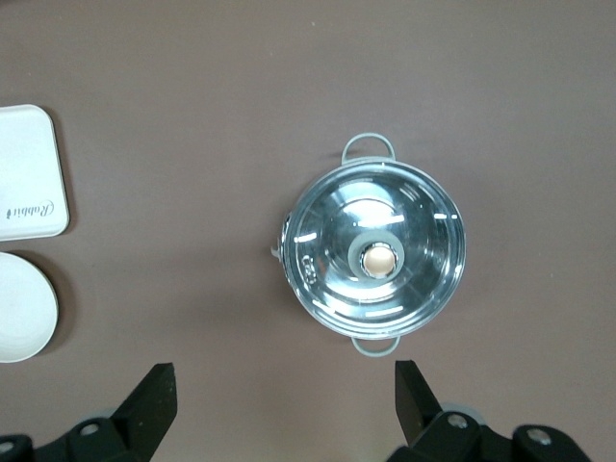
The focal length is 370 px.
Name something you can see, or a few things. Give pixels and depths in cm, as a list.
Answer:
- pot (380, 257): 43.9 cm

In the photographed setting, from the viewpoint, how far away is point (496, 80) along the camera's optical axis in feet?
1.910

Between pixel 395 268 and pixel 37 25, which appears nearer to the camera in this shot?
pixel 395 268

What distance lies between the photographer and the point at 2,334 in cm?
66.8

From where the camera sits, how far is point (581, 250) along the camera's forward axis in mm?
610

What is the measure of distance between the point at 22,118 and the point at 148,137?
21.3cm

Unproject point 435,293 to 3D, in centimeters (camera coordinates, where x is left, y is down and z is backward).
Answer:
(-17.4, 8.4, -51.7)

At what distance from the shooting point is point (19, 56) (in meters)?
0.609

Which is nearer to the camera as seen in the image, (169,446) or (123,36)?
(123,36)

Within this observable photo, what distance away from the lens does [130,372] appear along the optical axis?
0.673 m

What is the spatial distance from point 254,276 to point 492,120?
465mm

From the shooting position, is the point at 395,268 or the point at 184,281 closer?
the point at 395,268

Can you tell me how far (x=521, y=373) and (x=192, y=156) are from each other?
67.6 cm

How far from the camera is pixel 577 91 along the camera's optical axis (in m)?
0.579

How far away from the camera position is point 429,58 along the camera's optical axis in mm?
582

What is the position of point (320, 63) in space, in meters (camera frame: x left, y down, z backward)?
(-0.015, -0.270, -0.591)

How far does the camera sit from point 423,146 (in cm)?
60.0

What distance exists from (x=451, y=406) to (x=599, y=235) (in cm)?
38.0
